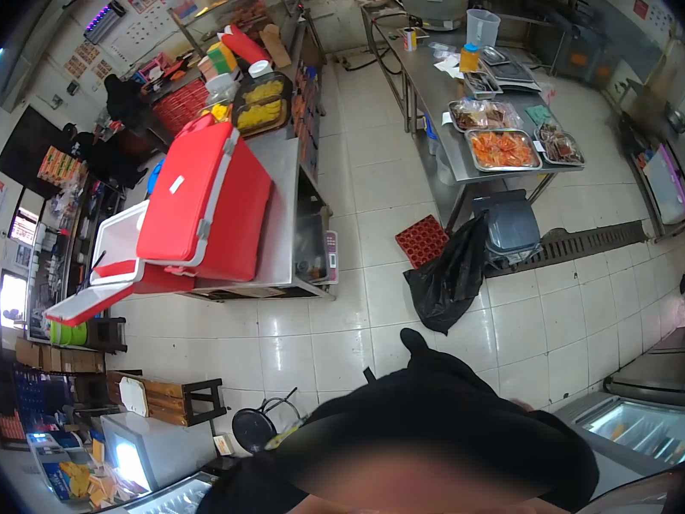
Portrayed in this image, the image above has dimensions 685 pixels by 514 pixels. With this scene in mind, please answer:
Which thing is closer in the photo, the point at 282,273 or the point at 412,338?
the point at 282,273

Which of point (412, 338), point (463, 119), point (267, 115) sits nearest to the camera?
point (463, 119)

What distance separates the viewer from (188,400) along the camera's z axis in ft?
4.443

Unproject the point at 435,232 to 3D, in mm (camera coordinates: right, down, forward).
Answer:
(579, -153, 1577)

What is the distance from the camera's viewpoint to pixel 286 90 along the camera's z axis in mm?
1255

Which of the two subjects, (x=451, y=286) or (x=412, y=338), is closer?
(x=451, y=286)

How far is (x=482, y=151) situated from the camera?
2.758 ft

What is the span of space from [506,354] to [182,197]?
6.051 feet

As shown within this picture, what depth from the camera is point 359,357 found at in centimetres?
155.1

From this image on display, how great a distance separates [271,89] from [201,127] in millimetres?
577

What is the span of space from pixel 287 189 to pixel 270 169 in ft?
0.519

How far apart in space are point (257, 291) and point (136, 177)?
2572 mm

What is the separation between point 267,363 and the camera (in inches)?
66.93

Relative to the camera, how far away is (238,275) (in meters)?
0.945

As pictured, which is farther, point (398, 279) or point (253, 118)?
point (398, 279)

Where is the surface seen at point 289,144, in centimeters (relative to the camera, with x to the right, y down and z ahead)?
(-24.9, -52.8, 114.4)

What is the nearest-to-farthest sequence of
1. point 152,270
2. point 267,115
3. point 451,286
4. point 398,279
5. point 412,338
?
point 152,270, point 267,115, point 451,286, point 412,338, point 398,279

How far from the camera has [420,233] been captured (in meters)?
1.595

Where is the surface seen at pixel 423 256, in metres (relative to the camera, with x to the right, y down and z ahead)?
(0.491, -0.003, 1.556)

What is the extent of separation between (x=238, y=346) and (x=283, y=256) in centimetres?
114.2

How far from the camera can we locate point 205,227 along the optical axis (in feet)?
2.291

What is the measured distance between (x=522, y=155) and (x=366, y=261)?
115.9cm

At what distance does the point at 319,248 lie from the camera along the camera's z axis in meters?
1.459
